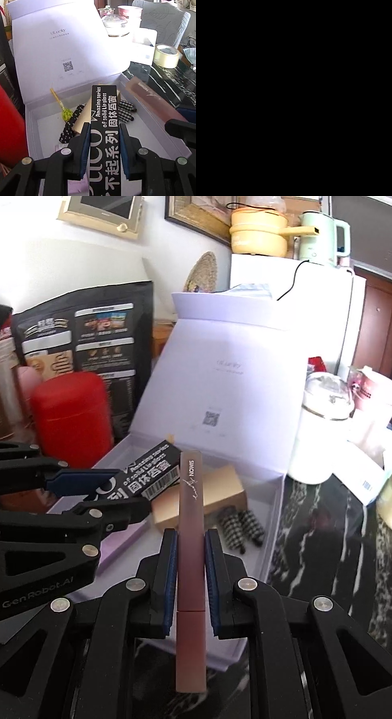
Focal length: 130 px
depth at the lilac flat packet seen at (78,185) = 17 centimeters
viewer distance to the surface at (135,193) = 16 centimeters
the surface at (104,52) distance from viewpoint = 28 centimeters
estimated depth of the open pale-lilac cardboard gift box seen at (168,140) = 20 centimeters
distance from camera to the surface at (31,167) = 6 centimeters
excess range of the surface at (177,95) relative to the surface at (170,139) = 11 centimeters
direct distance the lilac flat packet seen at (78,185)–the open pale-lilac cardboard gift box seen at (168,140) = 17 centimeters
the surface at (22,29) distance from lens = 24 centimeters
